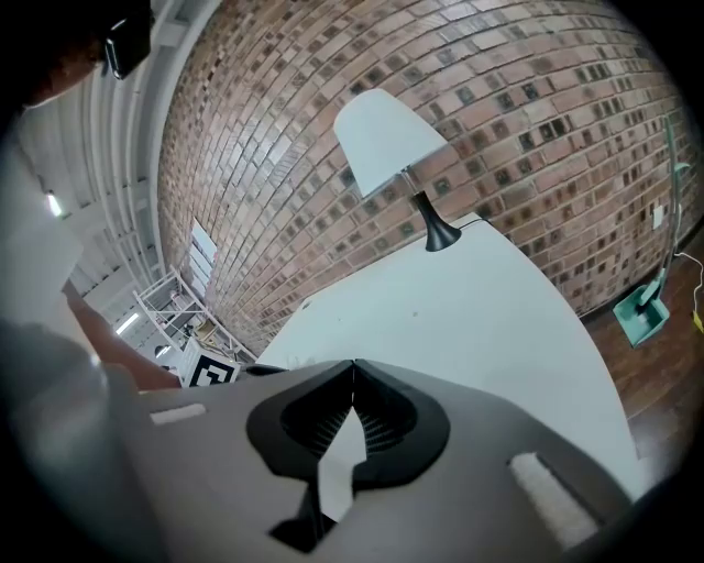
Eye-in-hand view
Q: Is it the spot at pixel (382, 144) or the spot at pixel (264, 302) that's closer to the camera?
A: The spot at pixel (382, 144)
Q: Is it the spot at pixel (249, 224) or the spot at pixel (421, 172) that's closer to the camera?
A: The spot at pixel (421, 172)
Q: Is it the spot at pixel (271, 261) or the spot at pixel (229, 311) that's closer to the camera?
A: The spot at pixel (271, 261)
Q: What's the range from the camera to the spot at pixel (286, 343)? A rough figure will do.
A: 51cm
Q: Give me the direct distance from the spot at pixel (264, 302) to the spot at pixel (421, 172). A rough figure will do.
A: 114cm
